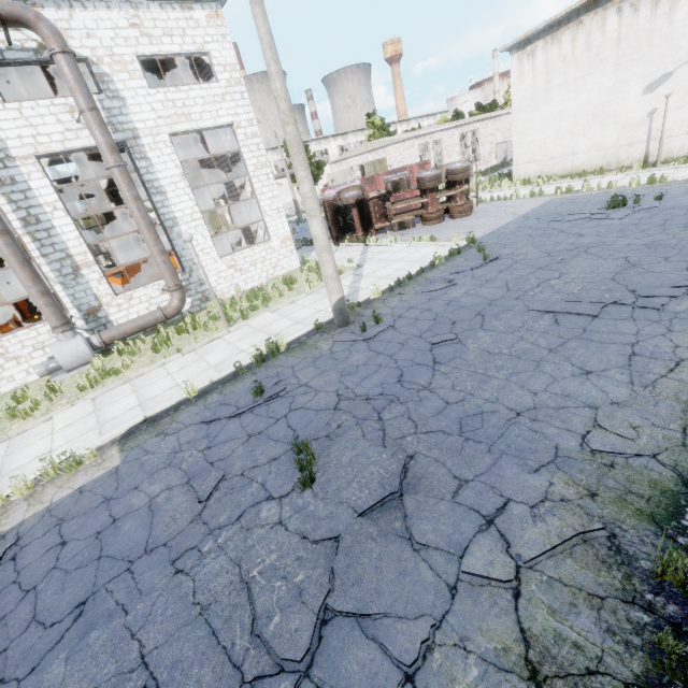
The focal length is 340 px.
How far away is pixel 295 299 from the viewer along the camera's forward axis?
43.8 feet

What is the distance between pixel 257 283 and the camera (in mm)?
17344

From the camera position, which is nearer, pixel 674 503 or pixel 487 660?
pixel 487 660

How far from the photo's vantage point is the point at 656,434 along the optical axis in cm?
451

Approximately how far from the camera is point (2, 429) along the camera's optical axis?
9.68 m

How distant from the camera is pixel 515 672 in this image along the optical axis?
2891 millimetres

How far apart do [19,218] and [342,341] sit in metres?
12.0

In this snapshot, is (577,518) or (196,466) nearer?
(577,518)

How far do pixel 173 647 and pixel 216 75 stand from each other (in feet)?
60.2

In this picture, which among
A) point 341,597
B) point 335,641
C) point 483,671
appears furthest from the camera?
point 341,597

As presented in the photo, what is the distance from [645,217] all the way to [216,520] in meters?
15.8

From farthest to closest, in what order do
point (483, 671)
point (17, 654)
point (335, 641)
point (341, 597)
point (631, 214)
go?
point (631, 214), point (17, 654), point (341, 597), point (335, 641), point (483, 671)

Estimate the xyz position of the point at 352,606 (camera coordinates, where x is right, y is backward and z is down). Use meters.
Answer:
(0.08, -3.57, 2.72)

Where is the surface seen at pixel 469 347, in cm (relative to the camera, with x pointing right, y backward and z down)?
(271, -745, 8)

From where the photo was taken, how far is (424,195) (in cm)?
1933

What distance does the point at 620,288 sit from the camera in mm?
8070

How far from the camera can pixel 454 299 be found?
9875mm

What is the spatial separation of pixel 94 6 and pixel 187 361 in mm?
12557

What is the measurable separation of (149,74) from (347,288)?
63.2 feet

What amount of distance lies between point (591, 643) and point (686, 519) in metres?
1.73

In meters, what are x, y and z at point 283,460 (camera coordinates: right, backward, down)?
(-1.02, -5.80, 1.97)

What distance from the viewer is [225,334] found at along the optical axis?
12.0m

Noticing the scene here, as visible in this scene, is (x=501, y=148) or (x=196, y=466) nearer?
(x=196, y=466)
